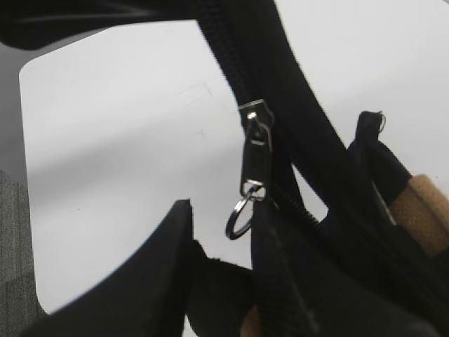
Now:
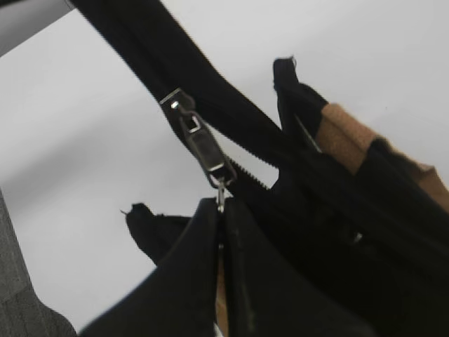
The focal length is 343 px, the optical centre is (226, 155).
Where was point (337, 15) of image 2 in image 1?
[399, 77]
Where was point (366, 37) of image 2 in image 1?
[426, 105]
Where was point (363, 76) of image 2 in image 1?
[417, 143]
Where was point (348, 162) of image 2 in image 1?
[429, 243]
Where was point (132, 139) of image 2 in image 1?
[168, 157]
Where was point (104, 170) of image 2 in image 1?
[134, 182]
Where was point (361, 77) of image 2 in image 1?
[416, 144]
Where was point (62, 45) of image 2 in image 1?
[119, 53]
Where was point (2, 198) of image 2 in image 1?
[27, 188]
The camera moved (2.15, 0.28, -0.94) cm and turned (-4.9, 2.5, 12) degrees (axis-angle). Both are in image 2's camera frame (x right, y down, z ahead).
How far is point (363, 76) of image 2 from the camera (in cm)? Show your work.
In image 1: (417, 143)
Lens distortion: small
Without the rotation = (417, 143) rotated by (4.9, -2.5, -12) degrees = (390, 77)
Shift in x = 390 - 363 = 27 px
Pixels from centre = 390 - 226 = 164 px
Depth = (focal length * move right - pixels from centre * move ahead) / shift = (343 * 2.15 - 164 * (-0.94)) / 27 = (737.45 - (-154.16)) / 27 = 891.61 / 27 = 33.0 cm
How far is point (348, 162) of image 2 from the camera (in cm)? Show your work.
In image 1: (429, 243)
Lens distortion: small
Without the rotation = (429, 243) rotated by (4.9, -2.5, -12) degrees = (417, 170)
Shift in x = 417 - 348 = 69 px
Pixels from centre = 417 - 226 = 191 px
Depth = (focal length * move right - pixels from centre * move ahead) / shift = (343 * 2.15 - 191 * (-0.94)) / 69 = (737.45 - (-179.54)) / 69 = 916.99 / 69 = 13.3 cm
